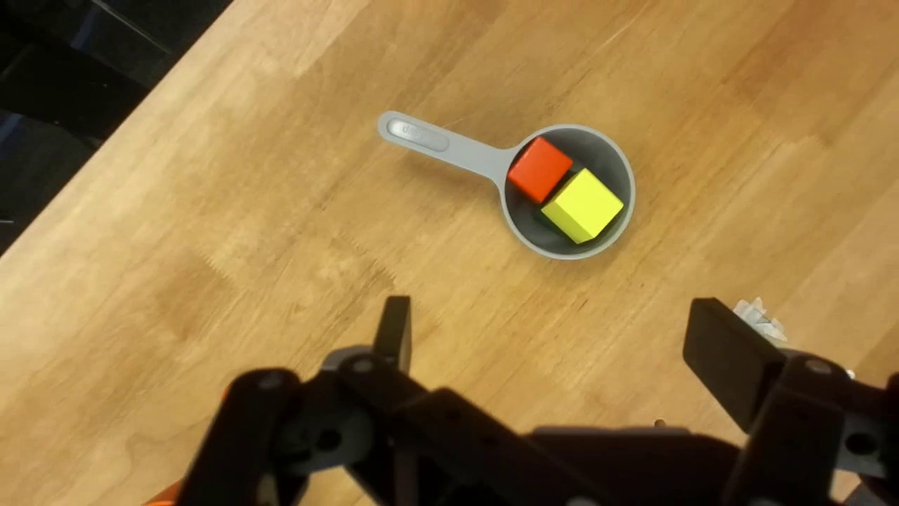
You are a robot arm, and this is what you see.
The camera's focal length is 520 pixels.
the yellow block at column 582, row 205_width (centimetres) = 3.8
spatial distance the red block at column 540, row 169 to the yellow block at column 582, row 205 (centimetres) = 3.4
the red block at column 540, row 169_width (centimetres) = 3.0
